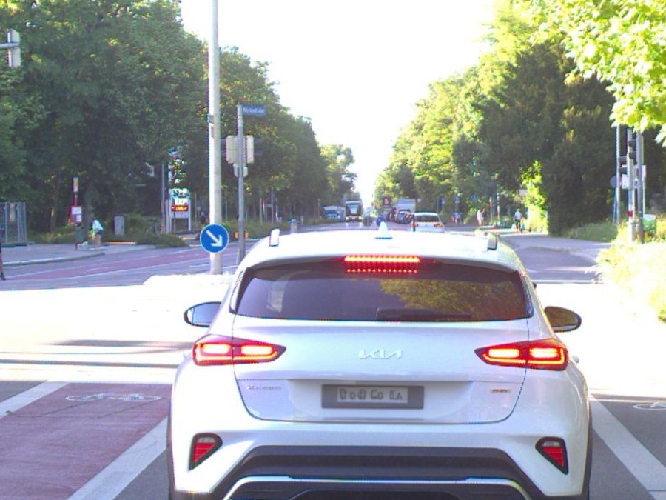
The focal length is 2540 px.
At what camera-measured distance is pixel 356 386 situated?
10.2 meters

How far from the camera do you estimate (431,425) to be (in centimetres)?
1026

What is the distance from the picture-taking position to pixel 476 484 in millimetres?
10251

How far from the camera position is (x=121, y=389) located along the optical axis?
73.8ft

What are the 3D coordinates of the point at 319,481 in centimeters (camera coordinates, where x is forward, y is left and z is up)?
(1027, 6, -93)

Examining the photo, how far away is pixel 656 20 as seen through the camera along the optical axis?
28.7 metres

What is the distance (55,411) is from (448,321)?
9.89 metres

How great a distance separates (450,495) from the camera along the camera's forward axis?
1025 cm

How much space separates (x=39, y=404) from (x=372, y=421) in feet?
35.1

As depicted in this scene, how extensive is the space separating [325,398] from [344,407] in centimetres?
11

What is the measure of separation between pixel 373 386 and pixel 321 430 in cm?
27

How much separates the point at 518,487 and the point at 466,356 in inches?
22.4

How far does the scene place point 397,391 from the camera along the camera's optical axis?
1025cm

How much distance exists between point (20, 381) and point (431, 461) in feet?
44.0

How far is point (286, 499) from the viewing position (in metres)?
10.3

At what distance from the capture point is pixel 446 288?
10675mm

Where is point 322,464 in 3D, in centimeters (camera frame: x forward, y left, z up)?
(1025, 4, -86)

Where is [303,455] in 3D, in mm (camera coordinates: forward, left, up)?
(10301, 118, -828)
